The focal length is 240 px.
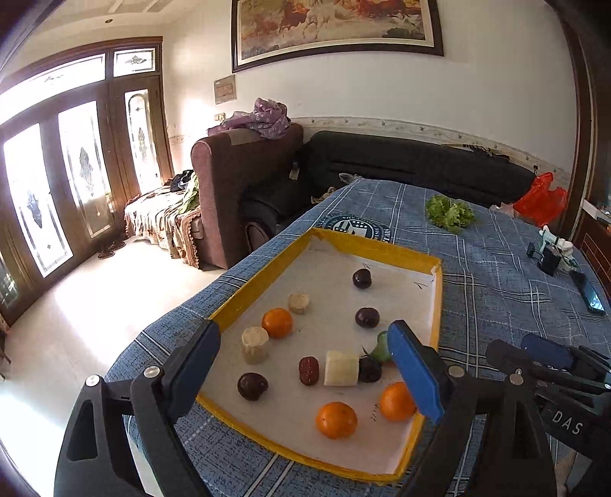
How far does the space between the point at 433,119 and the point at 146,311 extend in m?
2.363

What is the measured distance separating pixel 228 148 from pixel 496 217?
1.283 m

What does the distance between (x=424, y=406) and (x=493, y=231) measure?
0.623 meters

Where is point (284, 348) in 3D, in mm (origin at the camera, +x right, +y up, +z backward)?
(-22, -101, -245)

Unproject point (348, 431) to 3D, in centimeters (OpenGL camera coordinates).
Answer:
(3.6, -14.0, -14.9)

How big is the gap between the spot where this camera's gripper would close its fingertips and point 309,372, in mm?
106

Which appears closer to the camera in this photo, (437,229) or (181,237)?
(437,229)

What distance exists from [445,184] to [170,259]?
83.77 inches

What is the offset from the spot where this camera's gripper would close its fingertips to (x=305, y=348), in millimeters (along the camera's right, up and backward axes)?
(2, -66, -115)

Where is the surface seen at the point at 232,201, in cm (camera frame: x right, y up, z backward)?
(-43.1, 33.5, -134.3)

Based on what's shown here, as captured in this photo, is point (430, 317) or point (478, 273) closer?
point (430, 317)

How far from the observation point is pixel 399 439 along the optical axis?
150 mm

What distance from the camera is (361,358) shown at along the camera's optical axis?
208mm

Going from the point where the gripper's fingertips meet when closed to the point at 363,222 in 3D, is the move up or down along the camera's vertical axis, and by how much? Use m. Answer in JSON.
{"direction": "up", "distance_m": 0.108}

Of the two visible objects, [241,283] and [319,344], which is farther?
[241,283]

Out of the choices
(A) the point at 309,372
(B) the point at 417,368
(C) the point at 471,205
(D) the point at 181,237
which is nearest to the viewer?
(B) the point at 417,368

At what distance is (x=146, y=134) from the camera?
7.177 ft

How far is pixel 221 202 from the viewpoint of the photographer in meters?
1.281

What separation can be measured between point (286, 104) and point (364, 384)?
2105mm

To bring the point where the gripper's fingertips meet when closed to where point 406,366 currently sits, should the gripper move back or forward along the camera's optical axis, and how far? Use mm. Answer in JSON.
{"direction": "back", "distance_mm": 53}

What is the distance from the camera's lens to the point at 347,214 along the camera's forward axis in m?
0.519

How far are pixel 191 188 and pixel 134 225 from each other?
845 mm

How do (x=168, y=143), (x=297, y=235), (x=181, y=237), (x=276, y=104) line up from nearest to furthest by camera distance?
(x=297, y=235), (x=276, y=104), (x=181, y=237), (x=168, y=143)

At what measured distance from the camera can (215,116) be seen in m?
2.089

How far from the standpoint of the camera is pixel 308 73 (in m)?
1.485

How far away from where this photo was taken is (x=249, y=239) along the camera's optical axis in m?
1.511

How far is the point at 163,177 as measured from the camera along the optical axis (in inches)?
104.01
